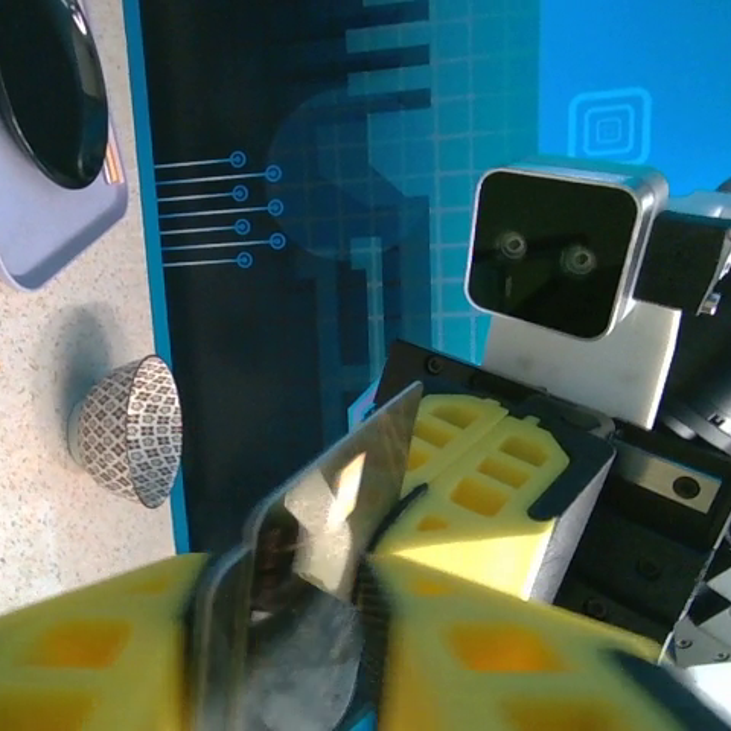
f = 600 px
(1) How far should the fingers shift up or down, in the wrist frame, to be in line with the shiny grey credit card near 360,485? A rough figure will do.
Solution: The gripper's vertical error to the shiny grey credit card near 360,485, expressed in its own frame, is 7mm up.
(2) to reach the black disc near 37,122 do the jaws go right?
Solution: no
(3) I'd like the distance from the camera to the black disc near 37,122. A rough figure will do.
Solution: From where the picture was taken, the black disc near 37,122 is about 389mm away.
